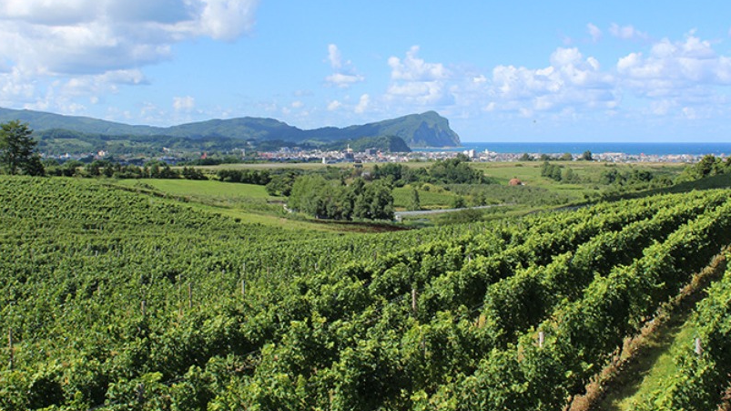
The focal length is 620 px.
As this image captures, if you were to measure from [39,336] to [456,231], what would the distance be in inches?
1150

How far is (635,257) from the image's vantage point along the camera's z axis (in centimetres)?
2684

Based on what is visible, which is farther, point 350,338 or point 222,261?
point 222,261

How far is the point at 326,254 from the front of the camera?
3681 cm

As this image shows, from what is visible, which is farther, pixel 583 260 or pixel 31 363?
pixel 583 260

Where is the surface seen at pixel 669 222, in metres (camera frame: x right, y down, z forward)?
(15.37, 0.89, 31.70)

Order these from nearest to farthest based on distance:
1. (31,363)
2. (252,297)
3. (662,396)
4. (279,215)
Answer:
(662,396) → (31,363) → (252,297) → (279,215)

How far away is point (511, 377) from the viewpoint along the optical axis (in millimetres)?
10883

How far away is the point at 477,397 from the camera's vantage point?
10.2m

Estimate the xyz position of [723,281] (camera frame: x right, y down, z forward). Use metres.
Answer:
(10.07, 2.13, 17.65)

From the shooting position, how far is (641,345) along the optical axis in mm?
17595

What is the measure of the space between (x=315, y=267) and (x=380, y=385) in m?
21.4

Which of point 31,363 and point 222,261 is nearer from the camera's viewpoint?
point 31,363

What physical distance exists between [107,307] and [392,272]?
10.5 m

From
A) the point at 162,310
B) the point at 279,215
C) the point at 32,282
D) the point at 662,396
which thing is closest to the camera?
the point at 662,396

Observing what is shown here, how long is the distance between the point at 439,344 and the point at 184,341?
582 cm

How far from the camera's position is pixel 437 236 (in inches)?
1718

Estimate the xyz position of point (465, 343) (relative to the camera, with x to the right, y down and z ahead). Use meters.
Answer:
(2.25, 3.10, 14.06)

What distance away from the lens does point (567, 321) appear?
46.3 feet

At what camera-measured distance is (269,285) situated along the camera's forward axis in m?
24.9

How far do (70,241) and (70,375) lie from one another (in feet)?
129

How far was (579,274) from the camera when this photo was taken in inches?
865

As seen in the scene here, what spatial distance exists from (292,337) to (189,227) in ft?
157
